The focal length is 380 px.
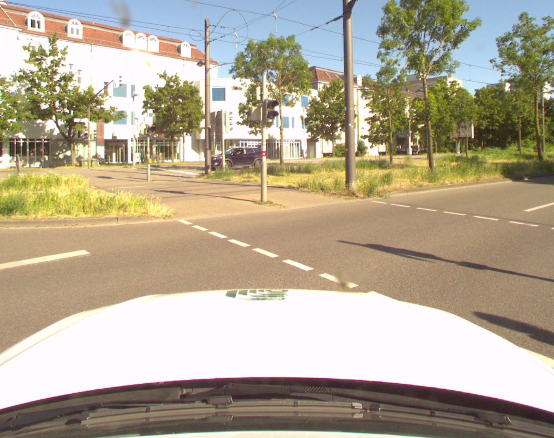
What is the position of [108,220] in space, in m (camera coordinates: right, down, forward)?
(-3.42, 0.04, 7.72)

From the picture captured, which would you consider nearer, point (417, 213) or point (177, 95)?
point (417, 213)

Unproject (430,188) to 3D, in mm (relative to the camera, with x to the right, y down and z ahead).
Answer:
(5190, -1076, 13541)

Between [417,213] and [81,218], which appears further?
[417,213]

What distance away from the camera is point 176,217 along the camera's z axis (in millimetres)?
8487

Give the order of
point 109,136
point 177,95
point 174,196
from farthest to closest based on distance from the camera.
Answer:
point 109,136 > point 177,95 > point 174,196

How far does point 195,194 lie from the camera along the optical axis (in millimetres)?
12324

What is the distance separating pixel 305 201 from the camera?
1080 cm

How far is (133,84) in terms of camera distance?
43.7 m

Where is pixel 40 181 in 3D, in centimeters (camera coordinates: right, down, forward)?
(-900, -137, 1397)

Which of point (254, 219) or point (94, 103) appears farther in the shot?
point (94, 103)

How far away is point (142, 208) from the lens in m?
8.80

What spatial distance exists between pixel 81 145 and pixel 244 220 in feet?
130

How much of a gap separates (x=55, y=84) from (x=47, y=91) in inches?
258

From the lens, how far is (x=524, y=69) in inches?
806

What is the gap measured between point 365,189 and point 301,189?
91.5 inches

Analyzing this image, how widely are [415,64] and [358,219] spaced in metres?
9.79

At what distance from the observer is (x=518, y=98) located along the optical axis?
133 feet

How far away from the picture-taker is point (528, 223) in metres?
8.18

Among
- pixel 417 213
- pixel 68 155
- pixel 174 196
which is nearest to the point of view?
pixel 417 213

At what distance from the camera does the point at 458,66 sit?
640 inches

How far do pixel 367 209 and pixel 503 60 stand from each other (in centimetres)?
1589

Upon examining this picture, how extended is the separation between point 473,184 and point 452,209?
639cm
